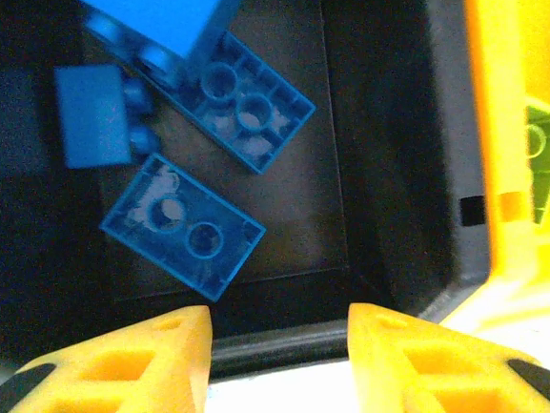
Q: With the camera held level facing north, which way from centre lies the black container near (368, 205), west or east?
A: East
Q: Suppose another picture is butted against this photo's left edge. Is the blue lego near (167, 216) nearer that shared border than the opposite edge?
A: Yes
